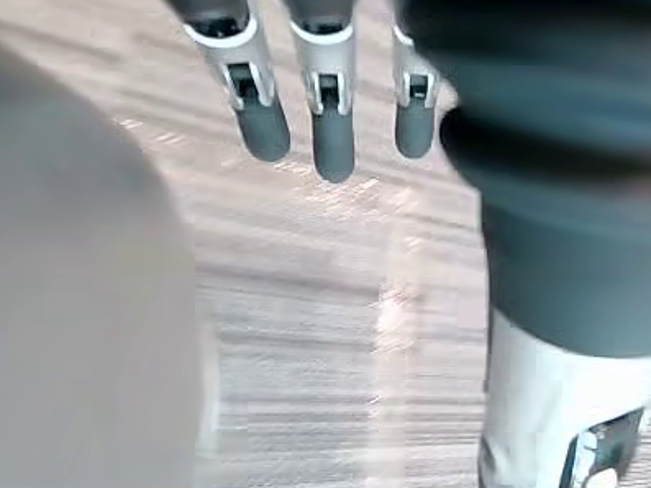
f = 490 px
point x=58, y=354 or point x=394, y=429 in front ... point x=58, y=354
point x=268, y=460 depth estimate (inches) ... 22
point x=387, y=397 depth from viewpoint (inches) ... 24
farther from lens, point x=610, y=451 or point x=637, y=231 ... point x=610, y=451
depth to point x=623, y=377 (inches) ... 3
point x=387, y=397 distance from point x=268, y=460 (inches) ... 6
point x=394, y=429 to point x=58, y=354 straight line (inches) ... 20
